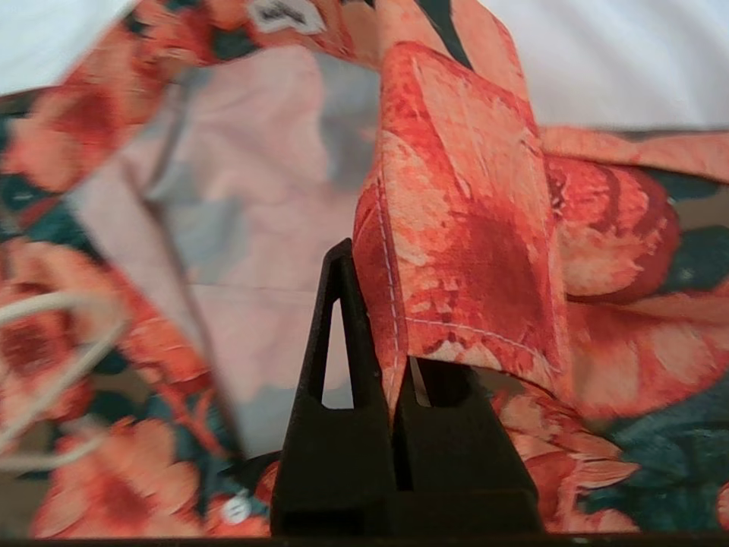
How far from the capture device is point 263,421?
0.24 metres

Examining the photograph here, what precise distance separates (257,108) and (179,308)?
119mm

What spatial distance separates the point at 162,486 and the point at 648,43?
0.33m

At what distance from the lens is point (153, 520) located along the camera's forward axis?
0.24 m

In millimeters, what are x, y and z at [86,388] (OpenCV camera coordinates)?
(-156, 65, 264)

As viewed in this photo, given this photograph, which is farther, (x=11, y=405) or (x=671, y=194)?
(x=11, y=405)

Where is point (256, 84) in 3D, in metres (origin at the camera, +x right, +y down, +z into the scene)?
(-0.061, -0.107, 0.273)

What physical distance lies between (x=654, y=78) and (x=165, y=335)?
0.899 ft

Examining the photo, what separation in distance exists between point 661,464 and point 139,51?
1.065 ft

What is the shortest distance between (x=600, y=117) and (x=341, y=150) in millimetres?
127

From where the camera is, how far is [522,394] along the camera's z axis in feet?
0.76

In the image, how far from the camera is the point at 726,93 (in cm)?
23.7

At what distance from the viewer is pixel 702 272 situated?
0.21m

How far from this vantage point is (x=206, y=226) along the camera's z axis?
0.27m

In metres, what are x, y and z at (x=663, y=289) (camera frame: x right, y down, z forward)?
(0.127, 0.007, 0.216)

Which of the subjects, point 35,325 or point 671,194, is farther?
point 35,325

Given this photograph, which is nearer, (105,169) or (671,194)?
(671,194)

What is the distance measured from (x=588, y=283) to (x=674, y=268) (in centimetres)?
3.4

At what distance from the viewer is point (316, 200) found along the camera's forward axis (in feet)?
0.85

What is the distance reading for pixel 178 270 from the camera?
0.26 metres

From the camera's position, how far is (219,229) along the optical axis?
0.26 m
